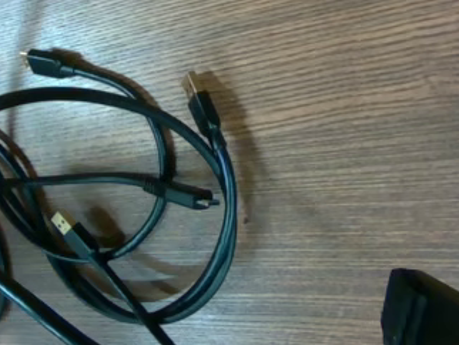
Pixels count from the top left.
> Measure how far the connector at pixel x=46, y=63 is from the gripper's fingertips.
18.8 cm
